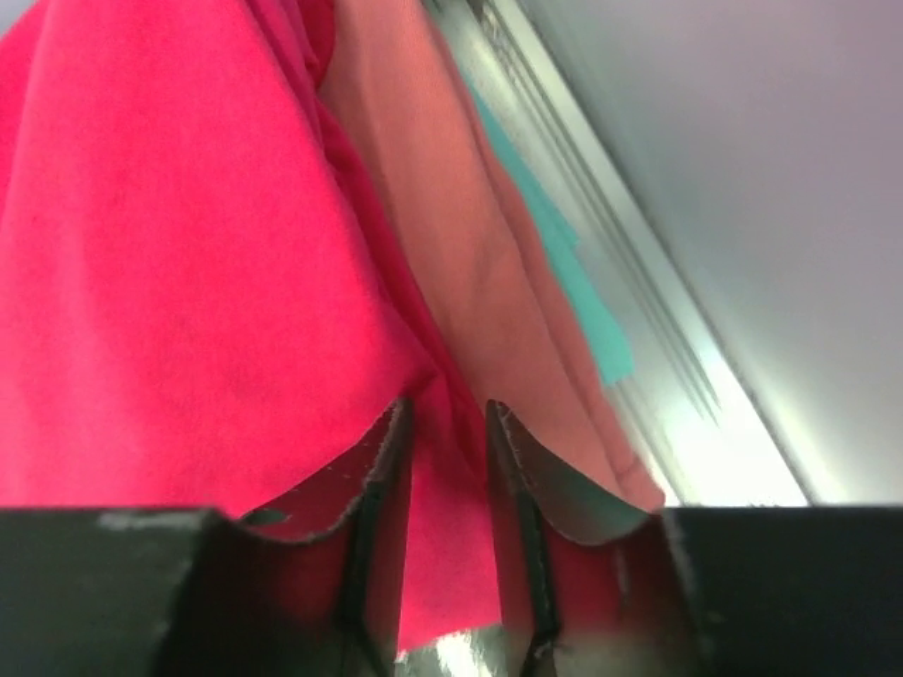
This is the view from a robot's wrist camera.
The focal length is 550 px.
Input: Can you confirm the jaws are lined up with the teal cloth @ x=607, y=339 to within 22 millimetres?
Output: no
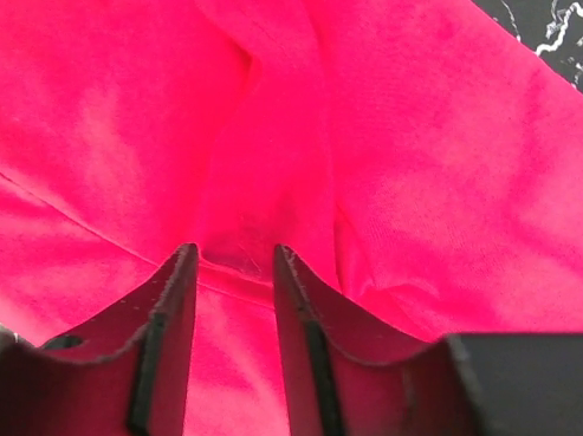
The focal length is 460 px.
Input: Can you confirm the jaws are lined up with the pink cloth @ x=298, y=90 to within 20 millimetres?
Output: no
